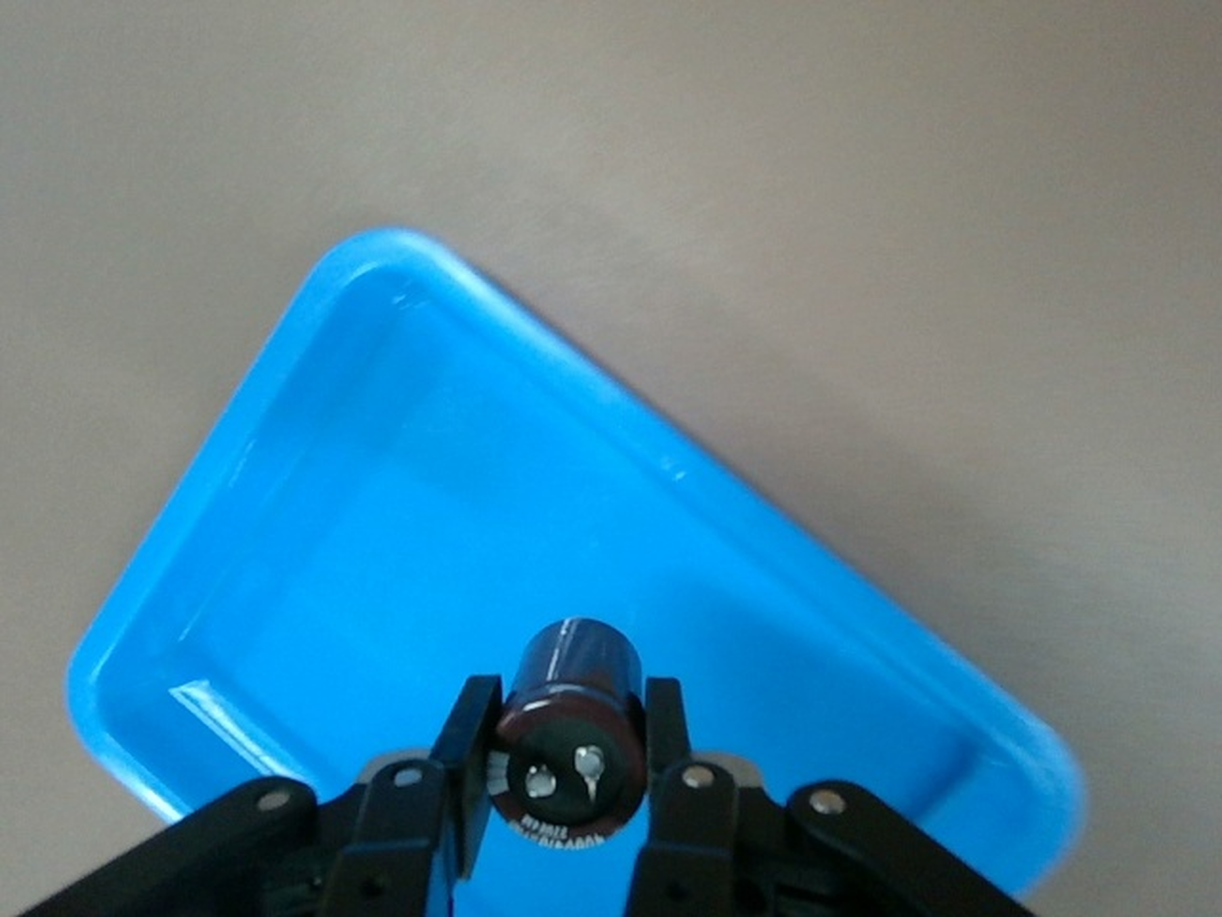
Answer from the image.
If the capacitor is the reference, is the tray at pixel 382,480 farther from the camera or closer?

Farther.

Which horizontal direction does the capacitor take toward the tray at pixel 382,480 in this image, right or left?

Left.

To bring the tray at pixel 382,480 over to the capacitor, does the robot need to move it down or up in the image?

Down.

Is the capacitor narrow enough for the robot's fingers, which open to 2 inches? Write 1 for yes and 0 for no.

1

